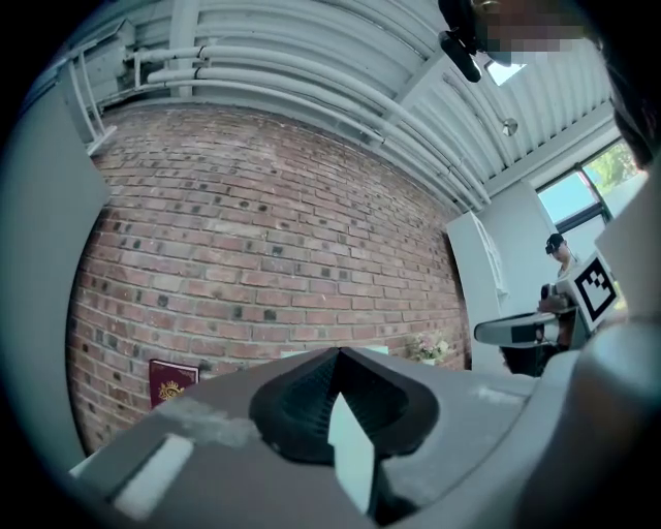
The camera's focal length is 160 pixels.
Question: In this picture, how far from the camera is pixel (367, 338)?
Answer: 59.9cm

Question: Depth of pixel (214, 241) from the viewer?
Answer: 46.6cm

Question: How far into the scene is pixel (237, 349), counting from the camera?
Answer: 39.9cm

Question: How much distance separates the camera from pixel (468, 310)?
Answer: 91.1cm

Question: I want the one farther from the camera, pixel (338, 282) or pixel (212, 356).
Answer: Pixel (338, 282)

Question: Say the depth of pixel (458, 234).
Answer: 106.9cm

